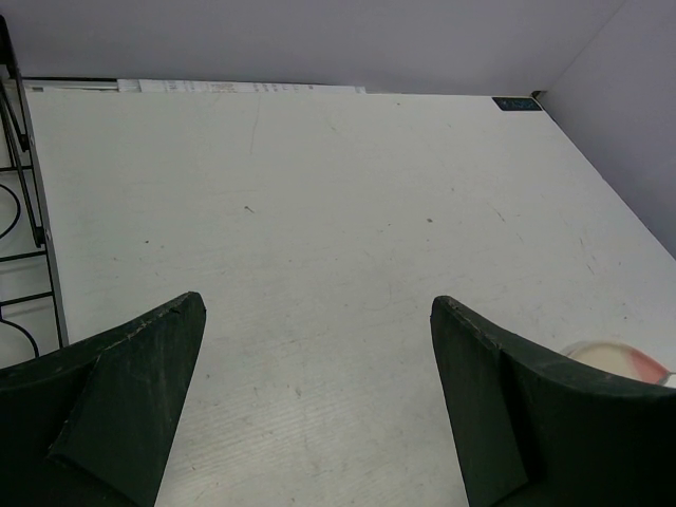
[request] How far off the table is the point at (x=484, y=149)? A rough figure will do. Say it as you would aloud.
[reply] zero centimetres
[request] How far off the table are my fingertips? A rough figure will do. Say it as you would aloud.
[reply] nineteen centimetres
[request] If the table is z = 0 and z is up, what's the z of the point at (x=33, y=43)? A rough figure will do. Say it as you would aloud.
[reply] two centimetres
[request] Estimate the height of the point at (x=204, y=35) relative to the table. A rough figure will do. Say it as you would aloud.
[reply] four centimetres
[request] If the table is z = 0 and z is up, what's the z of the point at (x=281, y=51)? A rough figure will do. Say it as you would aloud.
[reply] three centimetres
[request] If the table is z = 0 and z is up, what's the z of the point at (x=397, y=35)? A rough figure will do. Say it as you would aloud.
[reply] seven centimetres
